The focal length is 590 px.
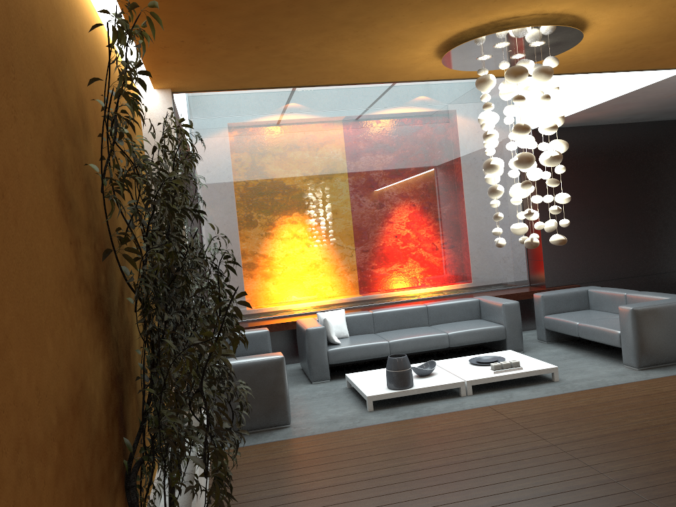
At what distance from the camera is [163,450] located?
2.50 m

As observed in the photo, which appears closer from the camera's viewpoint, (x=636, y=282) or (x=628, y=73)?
(x=628, y=73)

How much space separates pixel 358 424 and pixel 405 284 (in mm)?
3898

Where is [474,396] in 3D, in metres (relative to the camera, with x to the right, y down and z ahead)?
(1.34, 1.40, 5.74)

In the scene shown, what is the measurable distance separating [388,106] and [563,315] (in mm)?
3920

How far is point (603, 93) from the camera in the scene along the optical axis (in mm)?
7134

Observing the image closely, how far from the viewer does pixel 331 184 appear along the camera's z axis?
8667 mm

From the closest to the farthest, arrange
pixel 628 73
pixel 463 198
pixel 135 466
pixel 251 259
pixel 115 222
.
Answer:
pixel 135 466
pixel 115 222
pixel 628 73
pixel 251 259
pixel 463 198

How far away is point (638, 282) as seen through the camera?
916cm

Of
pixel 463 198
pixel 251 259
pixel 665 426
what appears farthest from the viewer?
pixel 463 198

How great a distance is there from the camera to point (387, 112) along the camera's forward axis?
29.0 feet

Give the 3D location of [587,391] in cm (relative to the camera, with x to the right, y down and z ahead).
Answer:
(235, 130, 551)

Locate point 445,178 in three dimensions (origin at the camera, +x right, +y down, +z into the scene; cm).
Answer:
(165, -115, 901)

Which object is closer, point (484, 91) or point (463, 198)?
point (484, 91)

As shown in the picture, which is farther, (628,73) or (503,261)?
(503,261)

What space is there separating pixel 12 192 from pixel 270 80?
11.4 feet

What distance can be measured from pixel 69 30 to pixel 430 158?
7.06 m

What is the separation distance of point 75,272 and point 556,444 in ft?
11.9

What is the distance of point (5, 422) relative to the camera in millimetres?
1313

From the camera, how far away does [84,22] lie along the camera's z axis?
271 cm

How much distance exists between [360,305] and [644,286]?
4.49 meters

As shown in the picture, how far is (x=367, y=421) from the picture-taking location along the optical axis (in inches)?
209

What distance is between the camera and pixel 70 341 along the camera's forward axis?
6.30 ft
